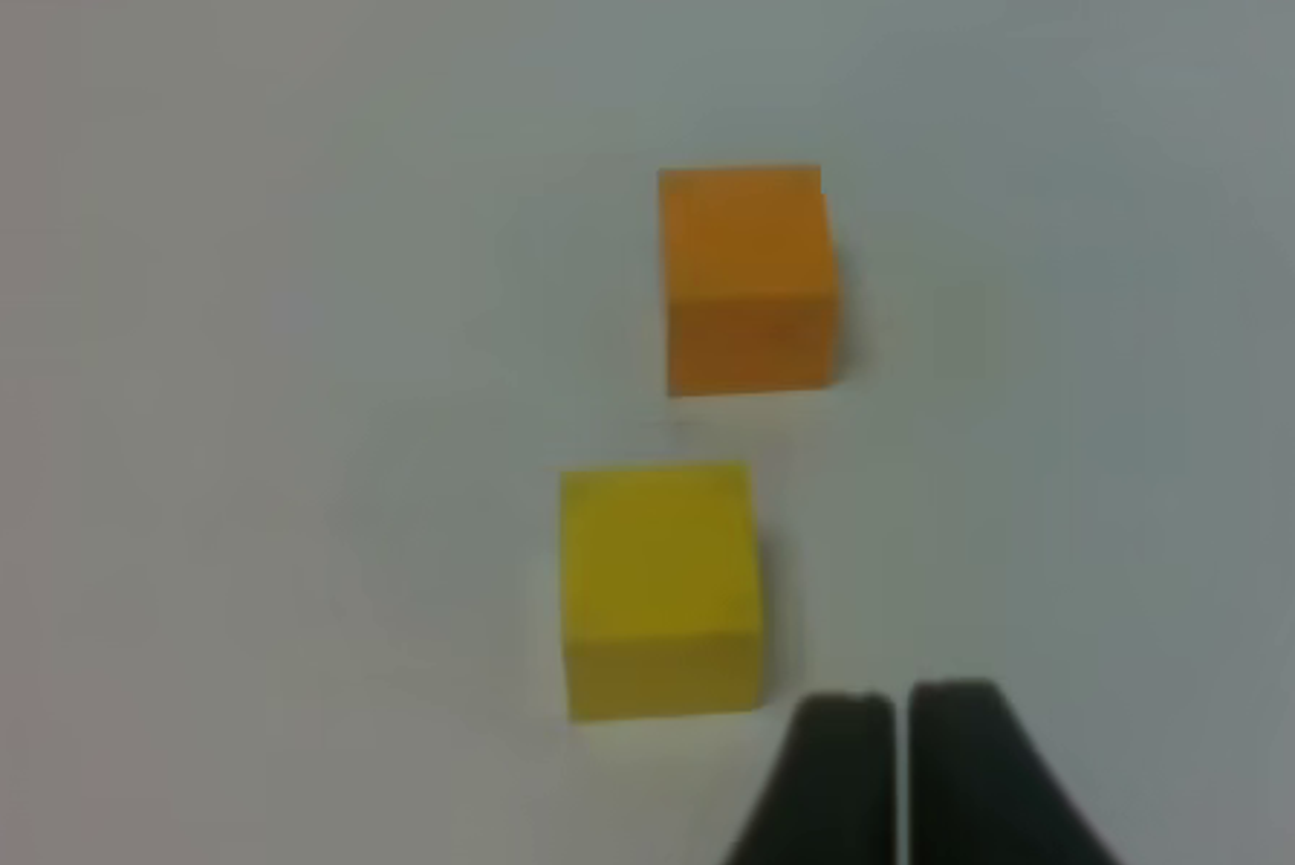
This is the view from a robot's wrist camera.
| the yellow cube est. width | 4.0 centimeters |
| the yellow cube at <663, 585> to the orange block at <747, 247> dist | 9.3 centimeters |
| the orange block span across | 4.0 centimeters |
